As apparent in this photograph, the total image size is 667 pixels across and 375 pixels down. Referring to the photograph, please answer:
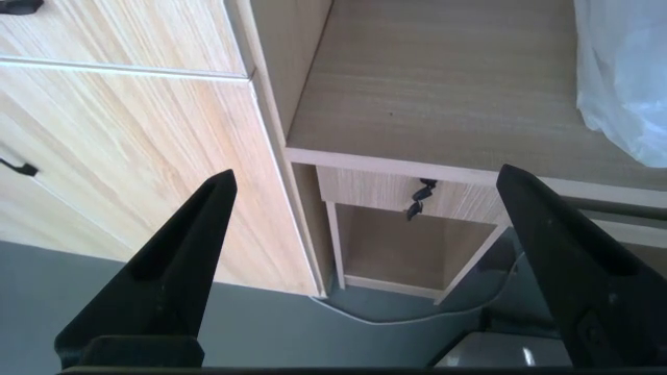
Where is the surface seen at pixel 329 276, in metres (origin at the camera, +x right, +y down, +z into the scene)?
(-0.008, 0.226, 0.959)

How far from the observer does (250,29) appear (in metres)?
0.28

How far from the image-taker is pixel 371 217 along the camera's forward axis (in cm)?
102.6

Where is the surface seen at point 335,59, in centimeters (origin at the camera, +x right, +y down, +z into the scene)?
(0.4, -19.4, 48.5)

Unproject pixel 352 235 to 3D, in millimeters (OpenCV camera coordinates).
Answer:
(58, 116, 990)

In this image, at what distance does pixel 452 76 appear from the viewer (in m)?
0.46

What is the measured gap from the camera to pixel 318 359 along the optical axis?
947mm

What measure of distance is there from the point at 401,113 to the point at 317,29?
0.19m

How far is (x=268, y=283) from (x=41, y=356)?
762 millimetres

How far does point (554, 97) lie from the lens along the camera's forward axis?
16.98 inches

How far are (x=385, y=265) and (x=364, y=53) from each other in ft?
2.02

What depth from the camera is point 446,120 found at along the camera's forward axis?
418 millimetres

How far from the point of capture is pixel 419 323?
97.8cm

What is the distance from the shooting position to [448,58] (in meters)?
0.48

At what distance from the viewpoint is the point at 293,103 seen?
0.42 meters

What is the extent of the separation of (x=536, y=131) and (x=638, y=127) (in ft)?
0.30

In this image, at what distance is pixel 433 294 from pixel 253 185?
68.0 cm

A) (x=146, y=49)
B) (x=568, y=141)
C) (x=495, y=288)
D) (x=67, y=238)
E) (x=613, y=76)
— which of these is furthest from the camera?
(x=495, y=288)

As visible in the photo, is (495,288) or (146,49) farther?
(495,288)

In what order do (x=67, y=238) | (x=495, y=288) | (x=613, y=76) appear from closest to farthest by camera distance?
(x=613, y=76), (x=67, y=238), (x=495, y=288)

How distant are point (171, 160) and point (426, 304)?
0.83m

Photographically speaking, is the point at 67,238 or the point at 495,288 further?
the point at 495,288
